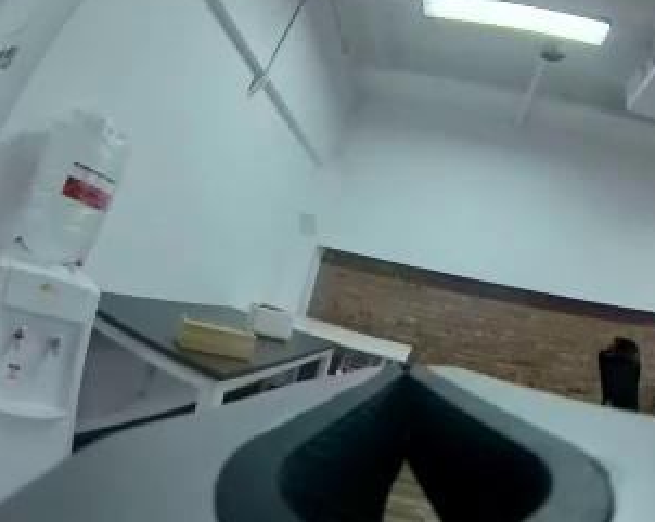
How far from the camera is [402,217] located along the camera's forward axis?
283.5cm

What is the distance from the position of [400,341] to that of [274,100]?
7.095 feet

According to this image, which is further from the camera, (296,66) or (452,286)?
(452,286)

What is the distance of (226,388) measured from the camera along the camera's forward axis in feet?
3.069

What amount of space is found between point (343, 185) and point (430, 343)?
1.648 meters

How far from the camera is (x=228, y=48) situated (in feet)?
5.012

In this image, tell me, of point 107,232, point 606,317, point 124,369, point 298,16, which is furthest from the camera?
point 606,317

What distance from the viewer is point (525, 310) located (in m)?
2.505

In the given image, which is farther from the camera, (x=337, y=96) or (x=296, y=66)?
(x=337, y=96)

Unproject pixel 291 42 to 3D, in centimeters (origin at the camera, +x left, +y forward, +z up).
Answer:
(29.3, 190.6, 142.3)

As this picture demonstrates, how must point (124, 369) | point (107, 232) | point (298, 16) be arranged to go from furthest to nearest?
point (298, 16), point (124, 369), point (107, 232)

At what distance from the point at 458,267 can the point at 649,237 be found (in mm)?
1900

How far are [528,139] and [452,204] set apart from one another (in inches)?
40.79

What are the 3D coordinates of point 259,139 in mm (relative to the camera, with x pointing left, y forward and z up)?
(459, 2046, 767)

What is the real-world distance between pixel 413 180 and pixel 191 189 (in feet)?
6.356

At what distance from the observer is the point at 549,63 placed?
2051 mm

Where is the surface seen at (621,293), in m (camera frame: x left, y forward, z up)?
(-2.516, 2.158, -0.375)

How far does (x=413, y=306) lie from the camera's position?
2819 millimetres

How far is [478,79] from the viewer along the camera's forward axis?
7.922ft

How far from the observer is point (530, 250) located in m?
2.463

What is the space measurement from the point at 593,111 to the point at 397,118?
1.882 m

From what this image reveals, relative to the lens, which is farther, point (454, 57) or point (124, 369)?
point (454, 57)

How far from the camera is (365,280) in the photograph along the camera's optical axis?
2.983 meters
